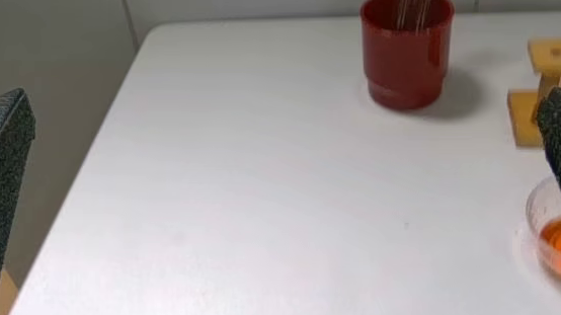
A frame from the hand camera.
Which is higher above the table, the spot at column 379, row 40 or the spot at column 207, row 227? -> the spot at column 379, row 40
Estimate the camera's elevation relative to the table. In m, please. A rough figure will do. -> 0.40 metres
